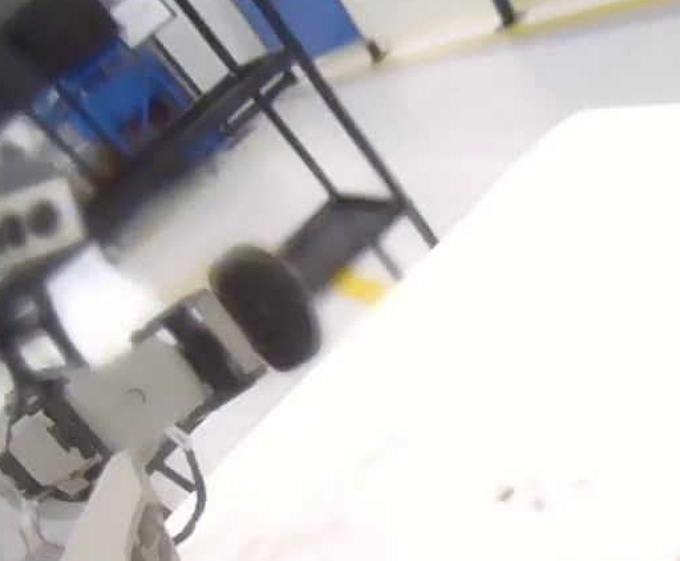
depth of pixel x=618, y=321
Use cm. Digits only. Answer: 40
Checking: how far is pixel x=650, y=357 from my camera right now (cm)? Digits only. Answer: 36
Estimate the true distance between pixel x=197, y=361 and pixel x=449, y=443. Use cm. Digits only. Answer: 18
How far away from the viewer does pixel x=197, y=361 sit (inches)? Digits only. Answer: 13
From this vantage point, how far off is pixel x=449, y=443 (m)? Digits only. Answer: 0.41
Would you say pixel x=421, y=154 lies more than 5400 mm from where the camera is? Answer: No.
